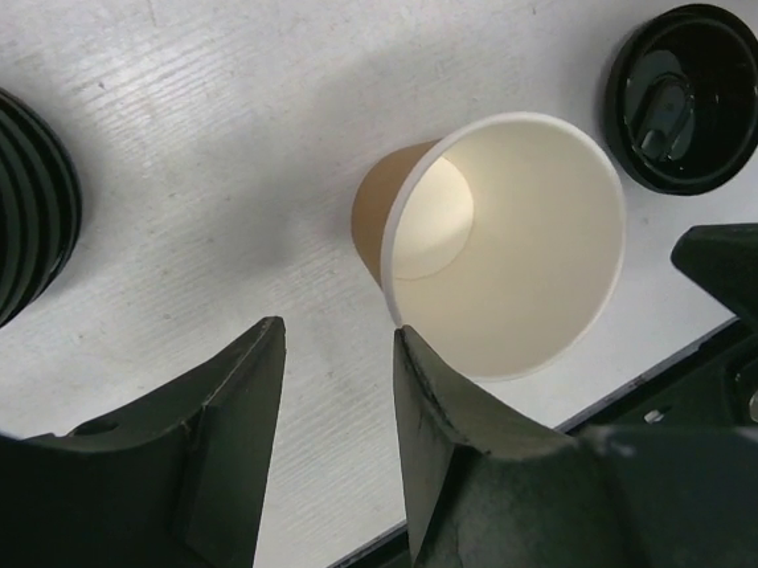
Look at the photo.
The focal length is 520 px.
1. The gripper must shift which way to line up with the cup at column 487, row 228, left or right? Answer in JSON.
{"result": "right"}
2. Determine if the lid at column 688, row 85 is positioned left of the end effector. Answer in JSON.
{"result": false}
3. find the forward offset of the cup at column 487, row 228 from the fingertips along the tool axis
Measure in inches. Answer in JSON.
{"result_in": 3.7}
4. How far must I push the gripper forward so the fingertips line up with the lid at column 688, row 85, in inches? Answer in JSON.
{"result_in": 6.5}
